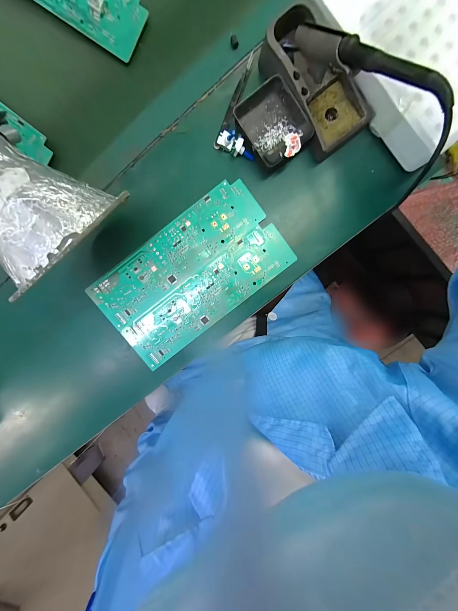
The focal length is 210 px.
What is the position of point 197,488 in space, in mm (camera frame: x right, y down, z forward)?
(-27, 161, 187)

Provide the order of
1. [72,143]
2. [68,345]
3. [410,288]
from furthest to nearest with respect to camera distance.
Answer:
[68,345] → [410,288] → [72,143]

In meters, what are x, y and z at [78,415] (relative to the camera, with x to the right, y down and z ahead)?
(-0.536, 0.393, 0.756)

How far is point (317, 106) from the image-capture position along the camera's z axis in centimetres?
29.5

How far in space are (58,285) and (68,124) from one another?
0.398 metres

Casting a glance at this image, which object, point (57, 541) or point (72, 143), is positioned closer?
point (72, 143)

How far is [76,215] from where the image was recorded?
0.201m

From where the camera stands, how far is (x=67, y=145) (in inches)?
12.88

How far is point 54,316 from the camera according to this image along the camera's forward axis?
0.584 meters

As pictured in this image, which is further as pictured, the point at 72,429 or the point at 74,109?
the point at 72,429

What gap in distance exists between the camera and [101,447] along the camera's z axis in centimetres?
122.8

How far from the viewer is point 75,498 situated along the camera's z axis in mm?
1049

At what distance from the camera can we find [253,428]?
0.222m

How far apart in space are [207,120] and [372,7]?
0.244 m

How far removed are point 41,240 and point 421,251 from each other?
2.079 feet

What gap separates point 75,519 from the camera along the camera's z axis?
1030mm

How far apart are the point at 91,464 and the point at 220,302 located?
1401 mm

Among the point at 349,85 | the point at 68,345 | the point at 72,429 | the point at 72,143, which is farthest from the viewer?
the point at 72,429

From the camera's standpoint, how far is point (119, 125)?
32.7 cm

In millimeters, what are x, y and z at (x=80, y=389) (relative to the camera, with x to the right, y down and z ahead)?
(-511, 290, 731)

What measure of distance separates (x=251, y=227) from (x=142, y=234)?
0.183m

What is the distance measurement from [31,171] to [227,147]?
0.243m
